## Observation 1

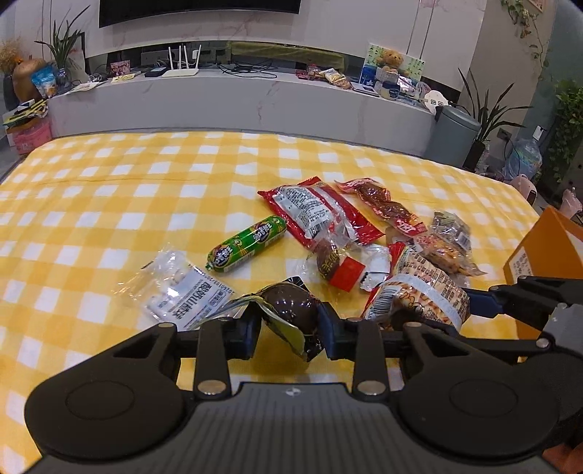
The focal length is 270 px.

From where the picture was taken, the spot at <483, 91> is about 1350 millimetres away.
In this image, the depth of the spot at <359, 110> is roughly 1317 millimetres.
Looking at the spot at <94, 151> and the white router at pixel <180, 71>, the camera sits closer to the spot at <94, 151>.
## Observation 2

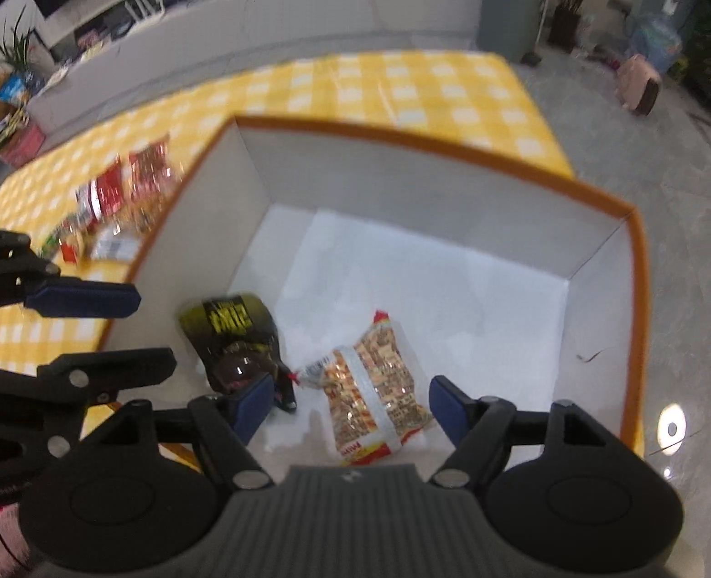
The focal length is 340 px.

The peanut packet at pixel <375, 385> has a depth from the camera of 220 millimetres.
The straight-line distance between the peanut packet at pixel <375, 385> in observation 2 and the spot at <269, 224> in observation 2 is 186 millimetres.
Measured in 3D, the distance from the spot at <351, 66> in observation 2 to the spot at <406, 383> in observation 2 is 432 millimetres.
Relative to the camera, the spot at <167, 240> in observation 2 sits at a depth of 208 millimetres.
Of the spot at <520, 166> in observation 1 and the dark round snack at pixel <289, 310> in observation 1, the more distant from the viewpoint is the spot at <520, 166> in observation 1.
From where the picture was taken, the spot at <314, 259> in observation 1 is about 260 millimetres away.
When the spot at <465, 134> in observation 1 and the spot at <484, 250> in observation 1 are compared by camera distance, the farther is the spot at <465, 134> in observation 1.
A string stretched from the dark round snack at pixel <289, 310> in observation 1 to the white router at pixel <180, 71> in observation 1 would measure 1568 millimetres.
